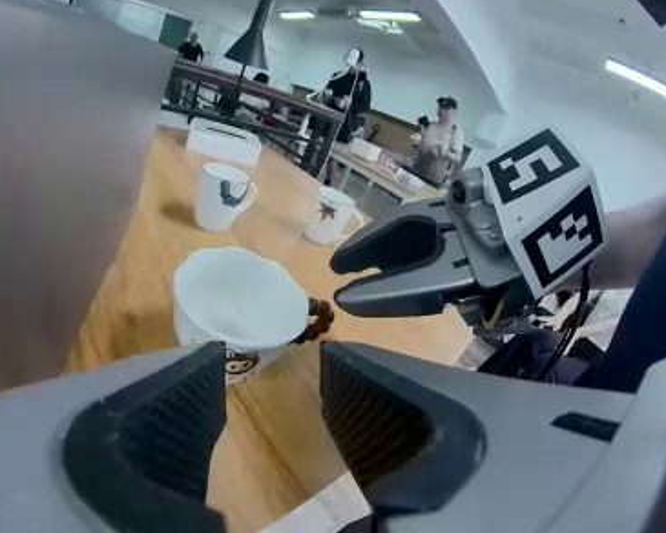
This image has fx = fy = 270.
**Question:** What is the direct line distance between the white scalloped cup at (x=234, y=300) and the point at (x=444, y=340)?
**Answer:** roughly 352 mm

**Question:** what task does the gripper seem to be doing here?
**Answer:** picking up or handling a cup

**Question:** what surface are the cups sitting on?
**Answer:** a light wooden table

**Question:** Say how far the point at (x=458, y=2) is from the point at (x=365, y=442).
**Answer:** roughly 2911 mm

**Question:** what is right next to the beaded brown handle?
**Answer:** The beaded brown handle is on the side of the large white cup with the wavy rim.

